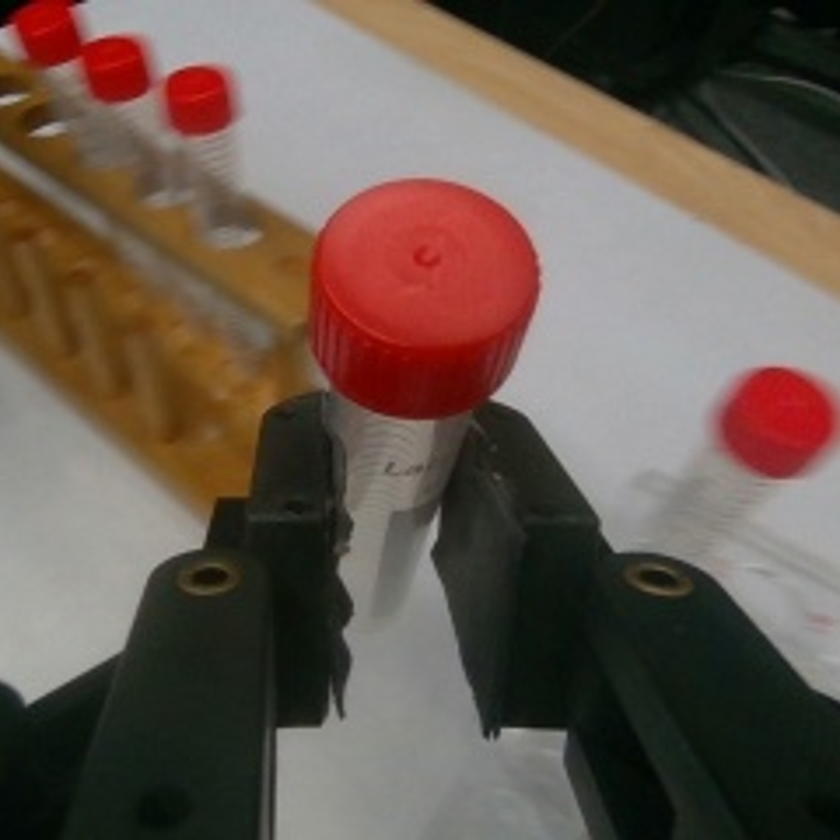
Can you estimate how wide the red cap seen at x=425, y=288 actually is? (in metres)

about 0.016 m

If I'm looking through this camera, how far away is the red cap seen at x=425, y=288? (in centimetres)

about 5.5 cm

